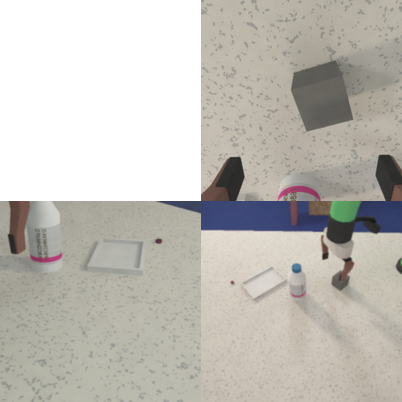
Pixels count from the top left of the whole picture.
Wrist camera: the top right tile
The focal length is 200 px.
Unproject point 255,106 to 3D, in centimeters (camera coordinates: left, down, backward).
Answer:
(5.1, 0.7, -22.3)

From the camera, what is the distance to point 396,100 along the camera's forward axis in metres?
0.216

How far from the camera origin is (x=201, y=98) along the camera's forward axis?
0.723 ft

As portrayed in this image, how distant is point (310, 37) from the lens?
7.41 inches

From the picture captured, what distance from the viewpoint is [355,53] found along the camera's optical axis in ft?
0.637

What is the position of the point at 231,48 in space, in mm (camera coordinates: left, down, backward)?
(68, -50, -195)

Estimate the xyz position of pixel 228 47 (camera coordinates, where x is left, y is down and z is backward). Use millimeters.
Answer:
(70, -51, -194)

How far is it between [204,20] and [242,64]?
0.166 feet

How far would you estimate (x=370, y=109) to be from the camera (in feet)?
0.727

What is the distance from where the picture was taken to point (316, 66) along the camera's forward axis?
7.80 inches

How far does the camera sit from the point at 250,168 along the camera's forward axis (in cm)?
26.6

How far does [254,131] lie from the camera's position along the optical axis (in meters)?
0.239

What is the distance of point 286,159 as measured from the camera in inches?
10.15
